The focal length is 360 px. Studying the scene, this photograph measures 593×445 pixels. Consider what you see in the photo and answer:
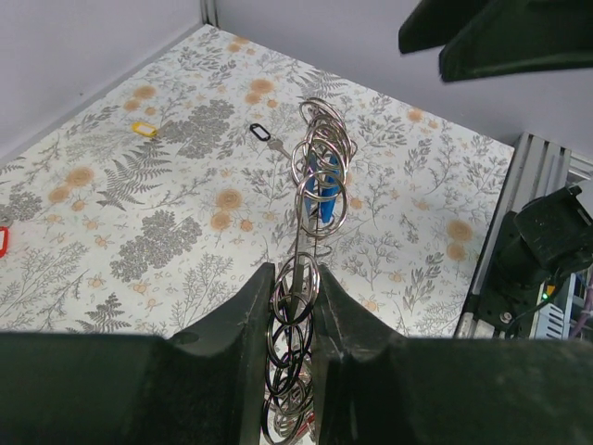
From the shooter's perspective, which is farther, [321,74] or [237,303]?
[321,74]

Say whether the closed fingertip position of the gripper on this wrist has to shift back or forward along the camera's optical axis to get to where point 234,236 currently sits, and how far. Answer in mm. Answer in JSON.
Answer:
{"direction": "forward", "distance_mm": 370}

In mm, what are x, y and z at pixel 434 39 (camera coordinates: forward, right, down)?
(185, 70, -97)

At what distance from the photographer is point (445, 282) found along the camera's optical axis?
50.4 centimetres

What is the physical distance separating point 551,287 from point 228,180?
50.1cm

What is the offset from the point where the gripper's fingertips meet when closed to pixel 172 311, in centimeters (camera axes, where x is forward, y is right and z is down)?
(30.5, -15.5, 8.8)

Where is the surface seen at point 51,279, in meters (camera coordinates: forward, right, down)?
(0.466, -0.323, 0.068)

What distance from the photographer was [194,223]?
52.7 cm

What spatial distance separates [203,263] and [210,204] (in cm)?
10.0

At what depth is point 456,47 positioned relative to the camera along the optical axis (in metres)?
0.134

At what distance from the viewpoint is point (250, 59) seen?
2.470 ft

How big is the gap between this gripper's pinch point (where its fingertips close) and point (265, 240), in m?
0.373

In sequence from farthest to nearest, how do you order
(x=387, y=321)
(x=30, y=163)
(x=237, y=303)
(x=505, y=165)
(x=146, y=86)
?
(x=146, y=86) → (x=505, y=165) → (x=30, y=163) → (x=387, y=321) → (x=237, y=303)

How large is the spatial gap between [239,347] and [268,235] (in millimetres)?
458

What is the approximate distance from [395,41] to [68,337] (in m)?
0.779

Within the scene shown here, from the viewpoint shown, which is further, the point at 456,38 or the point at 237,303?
the point at 456,38

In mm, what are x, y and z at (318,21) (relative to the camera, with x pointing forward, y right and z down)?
(735, 40, -422)

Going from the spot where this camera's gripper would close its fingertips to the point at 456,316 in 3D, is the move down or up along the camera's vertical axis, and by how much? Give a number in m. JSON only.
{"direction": "down", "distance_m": 0.100}

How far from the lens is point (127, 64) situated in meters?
0.714

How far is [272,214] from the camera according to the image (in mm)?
544

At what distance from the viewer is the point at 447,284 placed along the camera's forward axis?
0.502 meters

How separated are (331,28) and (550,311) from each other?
0.641 meters

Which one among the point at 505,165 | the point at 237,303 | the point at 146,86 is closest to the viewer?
the point at 237,303

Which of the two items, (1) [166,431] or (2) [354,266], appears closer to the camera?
(1) [166,431]

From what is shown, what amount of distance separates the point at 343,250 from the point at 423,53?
17.02 inches

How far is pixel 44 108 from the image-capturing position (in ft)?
2.002

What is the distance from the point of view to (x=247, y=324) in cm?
8.4
